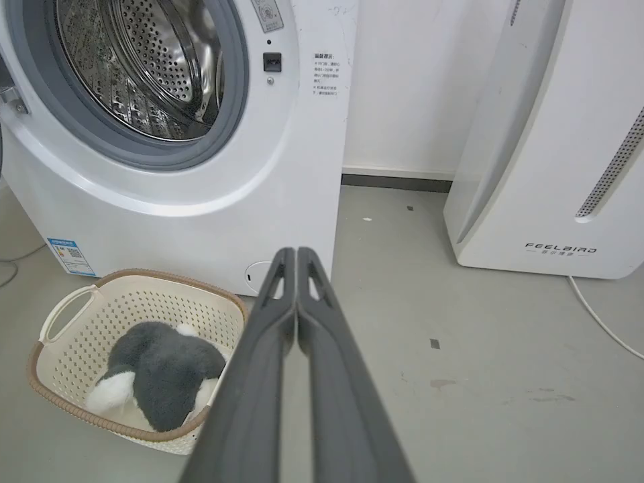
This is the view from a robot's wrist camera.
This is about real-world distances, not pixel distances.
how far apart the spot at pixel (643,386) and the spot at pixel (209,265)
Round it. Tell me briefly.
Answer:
My estimate is 82 centimetres.
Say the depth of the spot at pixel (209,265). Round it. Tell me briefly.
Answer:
Looks like 63 centimetres.
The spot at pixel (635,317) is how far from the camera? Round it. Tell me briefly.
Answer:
The camera is 72 centimetres from the spot at pixel (635,317).
